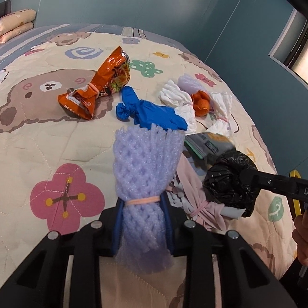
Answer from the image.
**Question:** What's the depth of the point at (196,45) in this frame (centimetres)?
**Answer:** 126.4 cm

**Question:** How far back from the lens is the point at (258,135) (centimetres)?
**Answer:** 37.5 cm

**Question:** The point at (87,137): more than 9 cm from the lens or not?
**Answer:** yep

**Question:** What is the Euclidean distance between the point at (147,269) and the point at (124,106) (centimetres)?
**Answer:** 21.3 cm

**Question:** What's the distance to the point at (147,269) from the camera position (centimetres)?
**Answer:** 7.8 cm

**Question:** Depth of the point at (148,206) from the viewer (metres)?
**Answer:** 0.095 m

